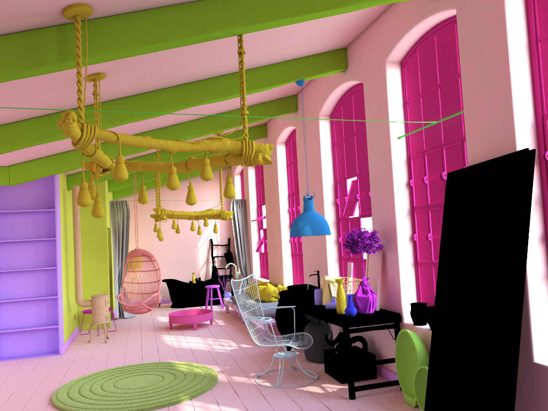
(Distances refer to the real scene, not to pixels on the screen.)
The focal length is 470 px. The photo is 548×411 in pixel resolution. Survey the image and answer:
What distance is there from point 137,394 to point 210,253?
28.3ft

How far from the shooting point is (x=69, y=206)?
9.21 metres

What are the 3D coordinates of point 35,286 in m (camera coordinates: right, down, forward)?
(-3.91, 1.23, 7.78)

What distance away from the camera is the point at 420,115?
5036 mm

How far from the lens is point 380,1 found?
414 cm

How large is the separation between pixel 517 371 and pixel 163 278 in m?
11.4

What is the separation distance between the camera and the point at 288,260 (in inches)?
370

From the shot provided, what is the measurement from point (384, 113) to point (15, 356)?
680 cm

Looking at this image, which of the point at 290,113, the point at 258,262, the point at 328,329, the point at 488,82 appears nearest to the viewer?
the point at 488,82

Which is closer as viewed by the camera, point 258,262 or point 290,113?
point 290,113

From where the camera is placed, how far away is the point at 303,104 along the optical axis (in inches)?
310

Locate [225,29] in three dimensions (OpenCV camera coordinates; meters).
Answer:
(-0.38, -1.41, 3.67)

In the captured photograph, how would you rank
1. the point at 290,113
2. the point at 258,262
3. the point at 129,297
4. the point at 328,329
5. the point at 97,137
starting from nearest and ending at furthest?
1. the point at 97,137
2. the point at 328,329
3. the point at 290,113
4. the point at 258,262
5. the point at 129,297

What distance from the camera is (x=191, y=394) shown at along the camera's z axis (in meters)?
5.17

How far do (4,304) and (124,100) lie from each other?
4.43 meters

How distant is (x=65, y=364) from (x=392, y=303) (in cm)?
487

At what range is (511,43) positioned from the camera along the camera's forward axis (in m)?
3.56

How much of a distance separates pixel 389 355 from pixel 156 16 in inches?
167

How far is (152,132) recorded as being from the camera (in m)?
7.44

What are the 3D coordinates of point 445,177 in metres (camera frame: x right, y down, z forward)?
(1.68, -0.33, 4.65)

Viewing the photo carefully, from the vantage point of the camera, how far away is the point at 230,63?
5402 mm

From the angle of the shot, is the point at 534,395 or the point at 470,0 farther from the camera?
the point at 470,0

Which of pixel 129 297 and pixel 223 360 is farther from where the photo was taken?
pixel 129 297
